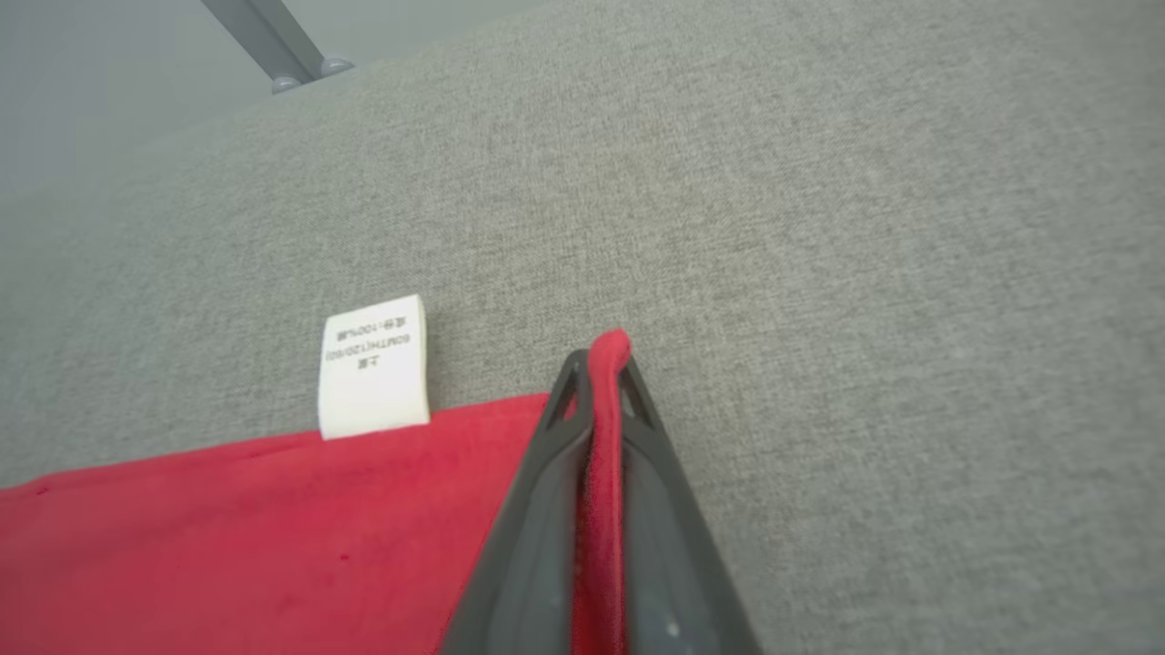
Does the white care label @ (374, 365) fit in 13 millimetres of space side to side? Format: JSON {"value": false}
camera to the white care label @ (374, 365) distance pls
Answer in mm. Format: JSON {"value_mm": 108}
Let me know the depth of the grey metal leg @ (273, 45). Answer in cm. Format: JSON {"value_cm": 47.1}
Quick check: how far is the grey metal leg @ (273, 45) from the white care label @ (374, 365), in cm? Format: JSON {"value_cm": 55.7}
